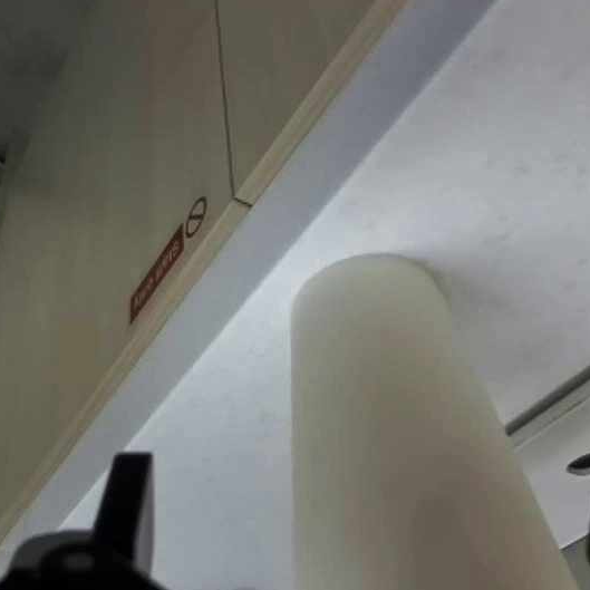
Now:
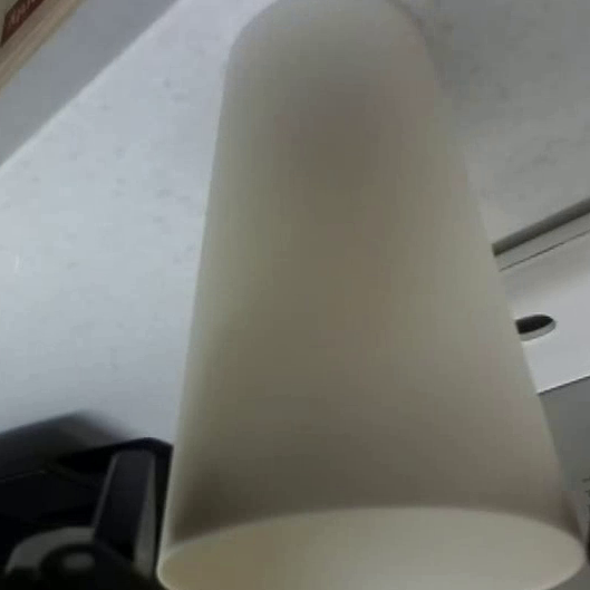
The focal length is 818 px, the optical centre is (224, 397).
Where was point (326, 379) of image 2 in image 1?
[373, 560]
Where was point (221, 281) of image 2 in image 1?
[302, 497]
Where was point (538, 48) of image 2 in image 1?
[512, 273]
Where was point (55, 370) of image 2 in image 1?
[208, 560]
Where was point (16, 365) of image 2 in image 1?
[177, 561]
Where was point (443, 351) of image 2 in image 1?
[449, 528]
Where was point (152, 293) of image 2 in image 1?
[273, 488]
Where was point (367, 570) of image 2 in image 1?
out of view
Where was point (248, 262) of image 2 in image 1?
[316, 483]
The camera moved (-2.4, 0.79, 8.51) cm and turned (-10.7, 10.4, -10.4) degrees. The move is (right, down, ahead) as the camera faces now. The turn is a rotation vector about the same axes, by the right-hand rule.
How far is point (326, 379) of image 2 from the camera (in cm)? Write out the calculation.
Match in image 1: (373, 560)
Lens distortion: small
With the camera's turn undone = (373, 560) rotated by (10.7, -10.4, 10.4) degrees = (205, 414)
Parallax in x = 205 − 326 = -121 px
Pixels from centre = 205 − 224 = -19 px
Depth = (focal length × move right − pixels from centre × move ahead) ÷ parallax = (818 × (-2.4) − (-19) × 8.51) ÷ (-121) = (-1963.2 − (-161.69)) ÷ (-121) = -1801.51 ÷ (-121) = 14.9 cm
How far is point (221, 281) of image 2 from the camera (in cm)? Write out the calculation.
Match in image 1: (302, 497)
Lens distortion: small
With the camera's turn undone = (302, 497) rotated by (10.7, -10.4, 10.4) degrees = (148, 343)
Parallax in x = 148 − 221 = -73 px
Pixels from centre = 148 − 224 = -76 px
Depth = (focal length × move right − pixels from centre × move ahead) ÷ parallax = (818 × (-2.4) − (-76) × 8.51) ÷ (-73) = (-1963.2 − (-646.76)) ÷ (-73) = -1316.44 ÷ (-73) = 18.0 cm
